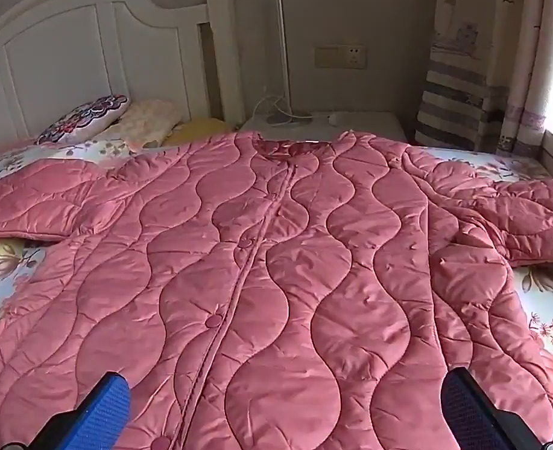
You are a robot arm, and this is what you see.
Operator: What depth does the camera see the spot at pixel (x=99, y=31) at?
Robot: 115.9 centimetres
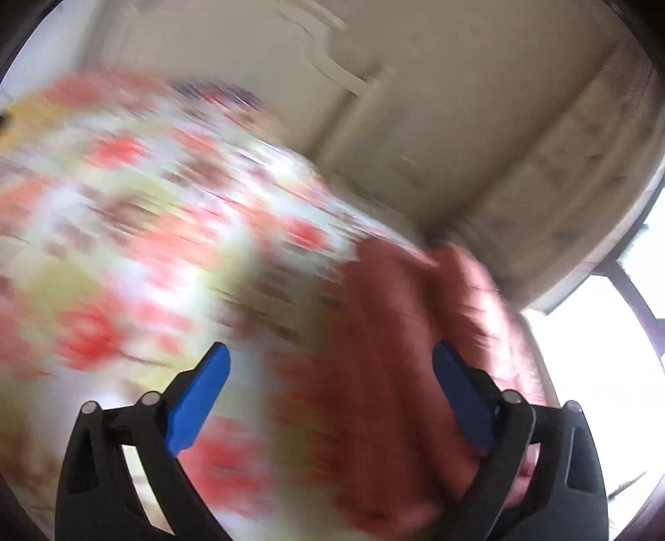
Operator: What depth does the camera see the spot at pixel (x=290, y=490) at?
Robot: 13.6 centimetres
